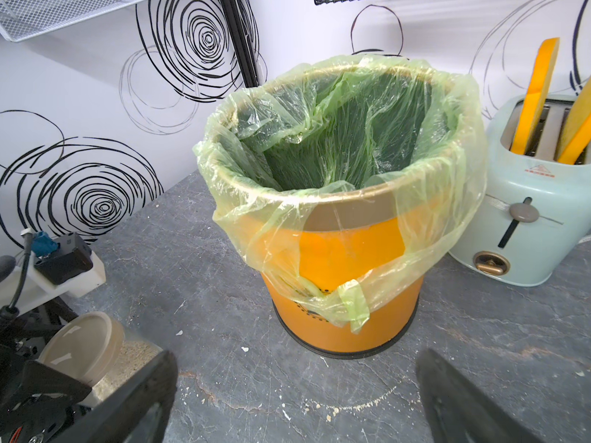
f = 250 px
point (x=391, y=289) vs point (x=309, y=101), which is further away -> Point (x=309, y=101)
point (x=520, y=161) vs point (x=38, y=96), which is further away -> Point (x=38, y=96)
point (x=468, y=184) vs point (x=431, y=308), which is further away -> Point (x=431, y=308)
